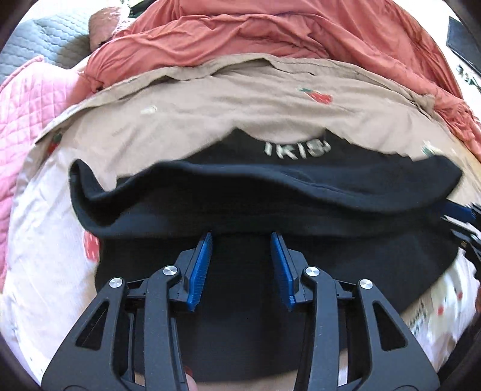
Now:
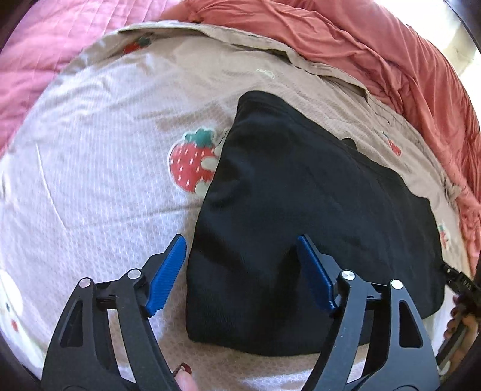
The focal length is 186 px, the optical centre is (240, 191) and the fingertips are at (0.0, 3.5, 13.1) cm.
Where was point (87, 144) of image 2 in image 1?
[43, 248]
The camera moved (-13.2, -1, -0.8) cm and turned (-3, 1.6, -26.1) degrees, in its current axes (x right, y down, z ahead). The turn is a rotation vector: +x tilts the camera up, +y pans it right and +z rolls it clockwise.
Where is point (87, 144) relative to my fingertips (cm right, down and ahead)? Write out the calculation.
In image 1: (43, 248)
Lens distortion: too large to triangulate
Depth ≈ 13.8 cm
Right of the camera ≈ -15.7 cm
Down from the camera ≈ -4.8 cm
From the fingertips = (right, down, depth) - fingertips = (-15.7, -4.8, 13.8) - (0.0, 3.5, 13.1) = (-15.7, -8.3, 0.7) cm
If I closed now, would that point be between the fingertips? no
